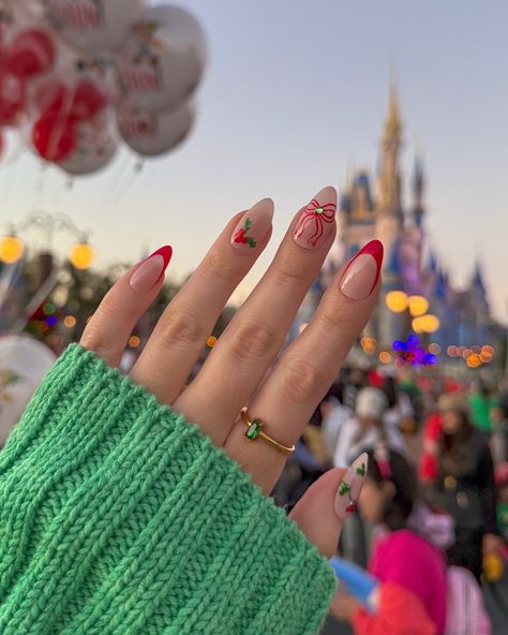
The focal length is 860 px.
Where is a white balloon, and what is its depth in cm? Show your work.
Pixel: (162, 59)
Opposite edges: (145, 107), (181, 9)
Span in the image = sqrt((181 - 145)^2 + (107 - 9)^2) = 104 px
True span ≈ 36.0 cm
Depth = focal length * true span / span in the image = 860 * 36.0 / 104 = 297.7 cm
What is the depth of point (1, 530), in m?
1.055
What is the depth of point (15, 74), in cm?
296.2
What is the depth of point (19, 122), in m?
3.207
